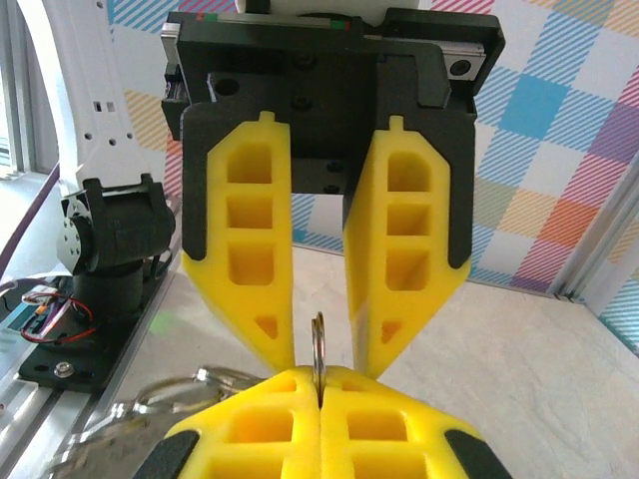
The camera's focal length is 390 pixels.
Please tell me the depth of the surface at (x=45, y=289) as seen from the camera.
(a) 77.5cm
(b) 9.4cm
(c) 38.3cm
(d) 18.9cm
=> c
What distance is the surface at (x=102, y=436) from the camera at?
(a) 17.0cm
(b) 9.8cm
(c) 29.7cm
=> c
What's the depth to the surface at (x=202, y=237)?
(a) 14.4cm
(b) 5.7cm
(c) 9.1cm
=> c
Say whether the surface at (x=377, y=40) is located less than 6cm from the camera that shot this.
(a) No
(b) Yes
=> a
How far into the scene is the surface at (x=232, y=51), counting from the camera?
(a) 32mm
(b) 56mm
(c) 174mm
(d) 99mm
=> d
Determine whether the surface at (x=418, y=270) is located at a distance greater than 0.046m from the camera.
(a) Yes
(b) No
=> a
